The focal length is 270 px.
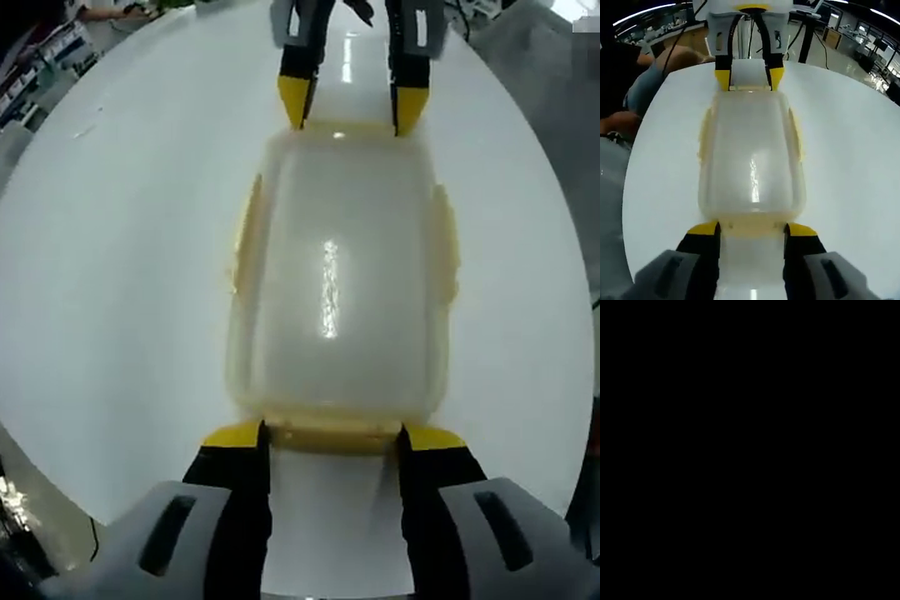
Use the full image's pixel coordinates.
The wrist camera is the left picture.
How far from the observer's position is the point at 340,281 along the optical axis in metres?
0.14

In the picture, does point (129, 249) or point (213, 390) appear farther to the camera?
point (129, 249)

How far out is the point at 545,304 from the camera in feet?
0.39

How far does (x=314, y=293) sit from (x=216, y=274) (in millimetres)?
60

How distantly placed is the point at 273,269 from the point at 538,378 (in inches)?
7.09

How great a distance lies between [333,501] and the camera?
114 millimetres

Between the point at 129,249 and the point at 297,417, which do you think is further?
the point at 129,249

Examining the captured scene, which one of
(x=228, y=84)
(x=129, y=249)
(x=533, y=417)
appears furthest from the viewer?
(x=228, y=84)

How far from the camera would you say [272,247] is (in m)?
0.15

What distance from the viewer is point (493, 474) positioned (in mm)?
102

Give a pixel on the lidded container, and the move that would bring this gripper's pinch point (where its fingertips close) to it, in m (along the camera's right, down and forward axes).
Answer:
(336, 294), offset (0.007, -0.054, 0.014)

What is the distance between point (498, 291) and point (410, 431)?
102 mm

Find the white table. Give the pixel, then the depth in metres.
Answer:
[110, 275], 0.165 metres

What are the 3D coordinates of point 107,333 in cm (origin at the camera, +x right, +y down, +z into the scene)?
(-14.1, 2.4, 15.5)

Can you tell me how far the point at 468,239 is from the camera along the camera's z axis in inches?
5.36

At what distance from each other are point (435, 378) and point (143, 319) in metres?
0.18

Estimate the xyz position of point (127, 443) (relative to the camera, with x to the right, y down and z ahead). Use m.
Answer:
(-0.123, 0.097, 0.136)

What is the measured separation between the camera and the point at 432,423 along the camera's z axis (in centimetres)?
11.7

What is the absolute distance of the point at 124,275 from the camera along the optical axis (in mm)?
163
